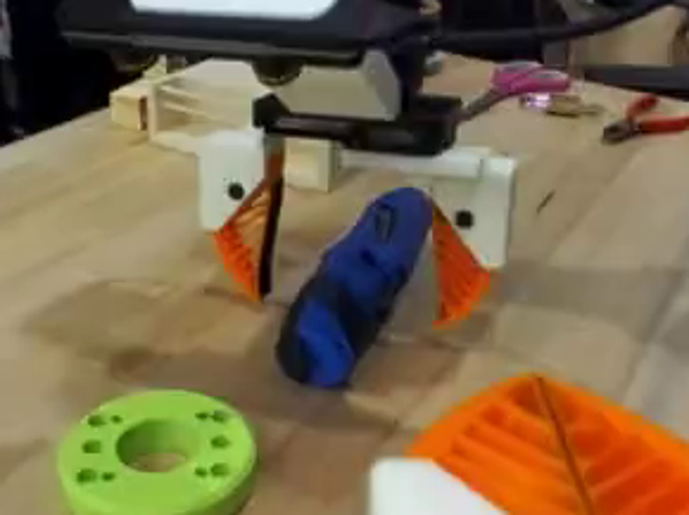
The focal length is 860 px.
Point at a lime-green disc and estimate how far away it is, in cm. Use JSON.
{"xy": [160, 452], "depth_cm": 41.3}
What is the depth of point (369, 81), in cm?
37.5
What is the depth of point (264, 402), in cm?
45.6
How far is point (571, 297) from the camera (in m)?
0.564
